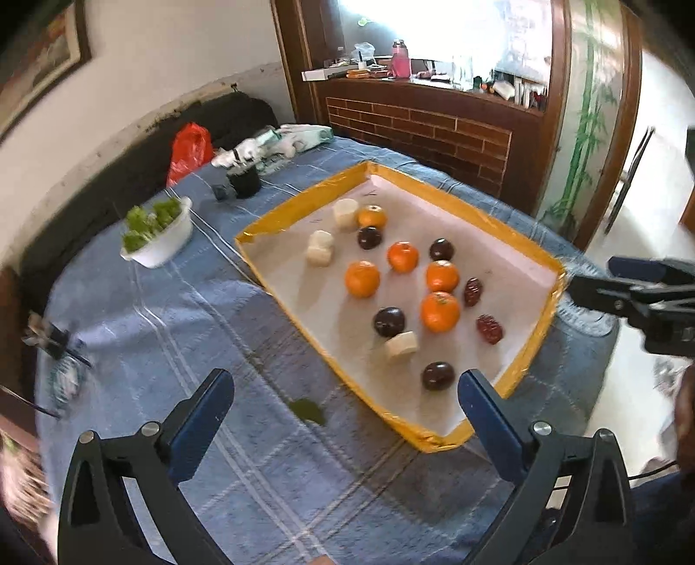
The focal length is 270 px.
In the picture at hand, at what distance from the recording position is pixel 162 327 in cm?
28.9

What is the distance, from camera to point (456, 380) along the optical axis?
209 mm

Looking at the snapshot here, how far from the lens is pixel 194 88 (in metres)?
1.071

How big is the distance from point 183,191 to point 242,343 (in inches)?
19.08

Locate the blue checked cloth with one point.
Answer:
(173, 313)

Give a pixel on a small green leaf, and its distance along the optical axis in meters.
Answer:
(309, 411), 0.212 meters

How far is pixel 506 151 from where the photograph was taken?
0.709 metres

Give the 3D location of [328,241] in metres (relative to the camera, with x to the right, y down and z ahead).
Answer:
(-0.021, -0.058, 0.300)

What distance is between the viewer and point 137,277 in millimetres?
357

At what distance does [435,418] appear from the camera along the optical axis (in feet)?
0.634

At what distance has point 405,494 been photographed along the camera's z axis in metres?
0.154

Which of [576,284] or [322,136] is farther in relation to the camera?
[322,136]

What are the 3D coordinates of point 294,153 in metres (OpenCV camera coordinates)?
(-0.114, -0.307, 0.523)

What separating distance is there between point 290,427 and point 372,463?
7.7 cm

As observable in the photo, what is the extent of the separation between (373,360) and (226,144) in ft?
4.961

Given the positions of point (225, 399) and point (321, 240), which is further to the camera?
point (321, 240)

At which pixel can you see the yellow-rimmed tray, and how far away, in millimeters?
(303, 198), 345 millimeters

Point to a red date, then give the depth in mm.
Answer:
(489,328), 217 mm

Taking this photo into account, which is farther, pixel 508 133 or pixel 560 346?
pixel 508 133

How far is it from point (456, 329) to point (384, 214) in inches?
6.51

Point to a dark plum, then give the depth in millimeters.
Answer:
[389, 321], 232 millimeters

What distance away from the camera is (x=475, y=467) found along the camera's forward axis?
0.518 feet
